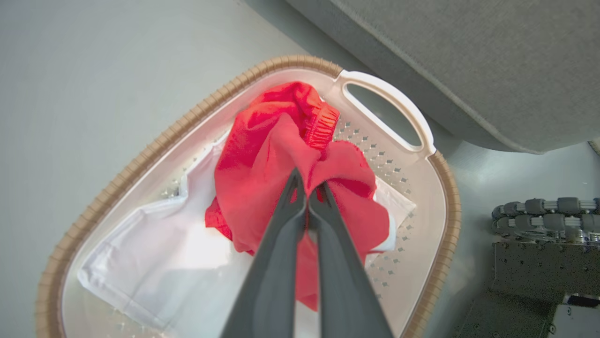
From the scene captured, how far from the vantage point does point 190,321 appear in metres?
0.214

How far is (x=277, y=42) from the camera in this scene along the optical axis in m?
0.384

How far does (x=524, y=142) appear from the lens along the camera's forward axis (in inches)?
10.28

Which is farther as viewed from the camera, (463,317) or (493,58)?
(463,317)

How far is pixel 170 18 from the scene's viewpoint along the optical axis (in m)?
0.358

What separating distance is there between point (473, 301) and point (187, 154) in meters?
0.405

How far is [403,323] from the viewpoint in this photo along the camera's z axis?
0.551ft

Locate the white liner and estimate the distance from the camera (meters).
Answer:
[154, 249], 0.197 meters

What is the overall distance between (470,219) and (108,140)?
538 mm

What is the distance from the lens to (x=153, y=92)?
1.033ft

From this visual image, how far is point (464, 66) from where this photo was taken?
0.239 meters

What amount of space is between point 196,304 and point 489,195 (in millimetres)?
464

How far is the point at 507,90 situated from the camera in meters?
0.231

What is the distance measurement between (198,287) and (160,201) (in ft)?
0.326

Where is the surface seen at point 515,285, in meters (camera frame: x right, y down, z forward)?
(0.280, 0.162, 0.283)

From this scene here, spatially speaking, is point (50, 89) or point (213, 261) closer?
point (213, 261)

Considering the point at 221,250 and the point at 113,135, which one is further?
the point at 113,135

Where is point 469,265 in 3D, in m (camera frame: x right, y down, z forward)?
(0.256, 0.157, 0.336)
